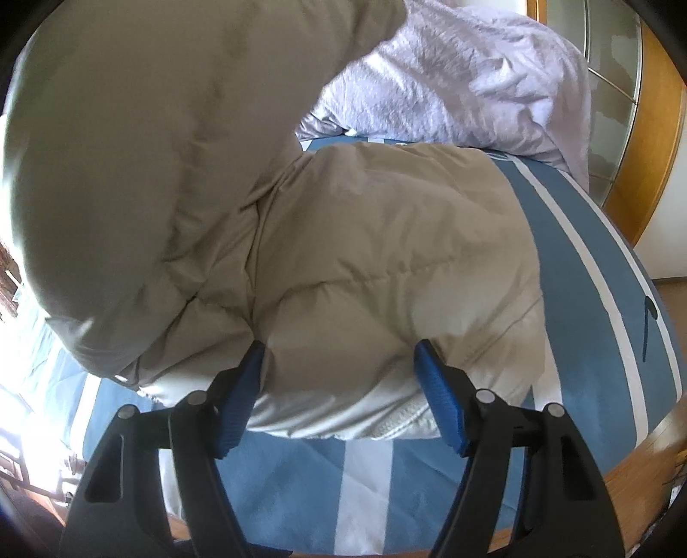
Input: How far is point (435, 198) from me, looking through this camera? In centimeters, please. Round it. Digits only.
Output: 14
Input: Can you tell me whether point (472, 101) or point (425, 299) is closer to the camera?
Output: point (425, 299)
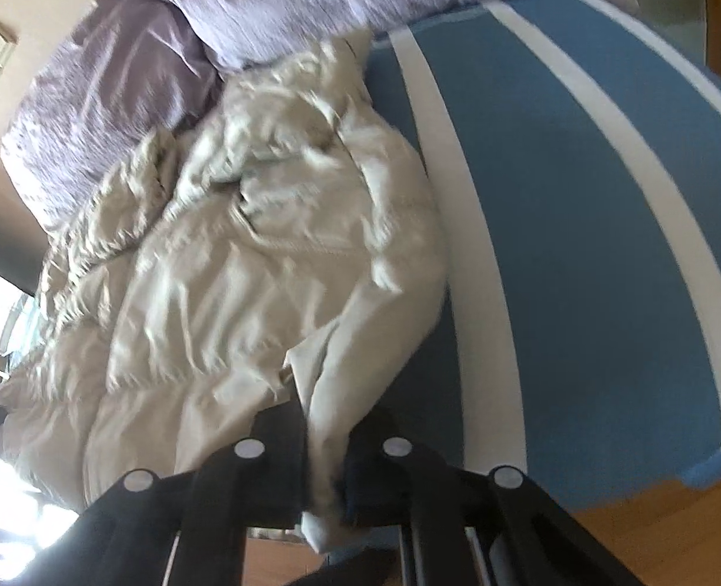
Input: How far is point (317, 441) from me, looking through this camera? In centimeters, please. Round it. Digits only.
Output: 9
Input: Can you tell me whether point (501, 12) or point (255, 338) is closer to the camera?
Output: point (255, 338)
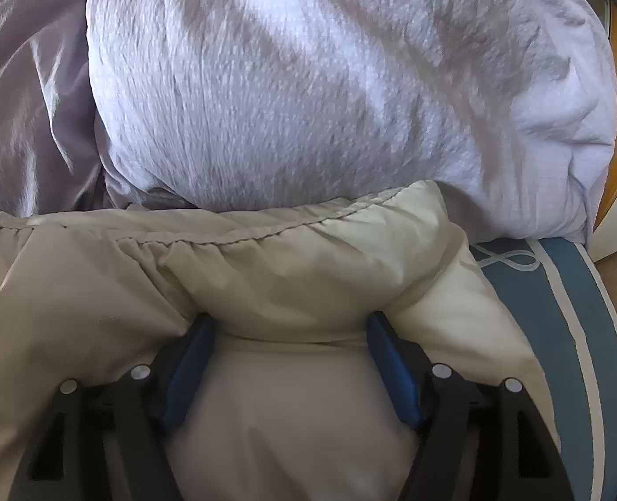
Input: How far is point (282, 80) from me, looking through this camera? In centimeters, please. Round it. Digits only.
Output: 10
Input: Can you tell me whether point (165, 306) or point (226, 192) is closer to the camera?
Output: point (165, 306)
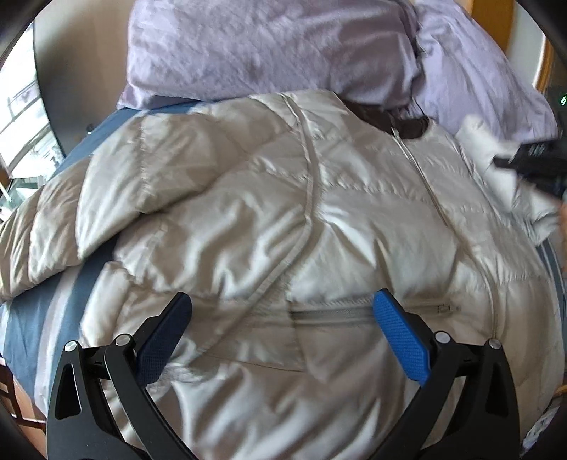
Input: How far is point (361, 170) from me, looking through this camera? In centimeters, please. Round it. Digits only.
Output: 20
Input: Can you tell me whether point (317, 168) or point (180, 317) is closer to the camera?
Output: point (180, 317)
